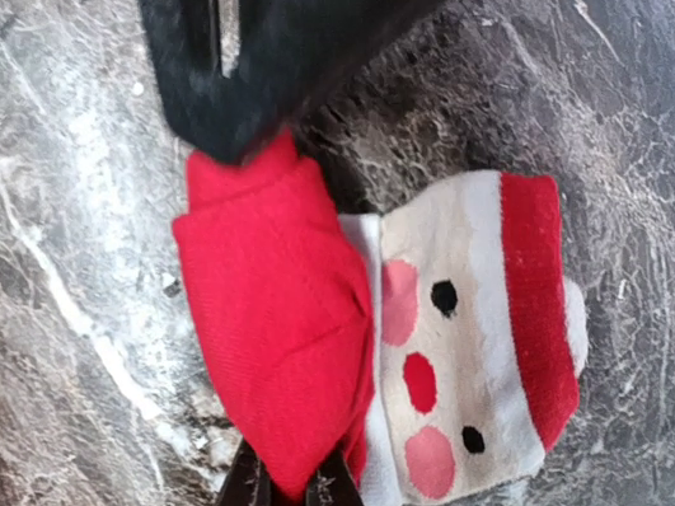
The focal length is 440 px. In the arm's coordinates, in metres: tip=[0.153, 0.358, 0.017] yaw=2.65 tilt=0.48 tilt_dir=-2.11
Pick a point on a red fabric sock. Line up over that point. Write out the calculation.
Red fabric sock: pixel (276, 281)
Spot straight below the gripper: (283, 453)
Offset right in the image ~ -0.003 m
Offset up in the image ~ 0.045 m
Image right, in the arm's axes = (cos(yaw), sin(yaw)) = (cos(2.65), sin(2.65)) = (-0.882, 0.472)
Image up, in the arm's axes = (-sin(yaw), cos(yaw)) = (-0.472, -0.882)
Move = offset right * image right + offset up * image up = -0.003 * (-0.882, 0.472) + 0.045 * (-0.472, -0.882) = (-0.019, -0.041) m
New position = tip + move = (0.153, 0.358) + (-0.019, -0.041) = (0.134, 0.317) m
Length of the move = sqrt((-0.019)**2 + (-0.041)**2) = 0.045 m
Lined up before the move (within 0.02 m)? 0.045 >= 0.02, so no
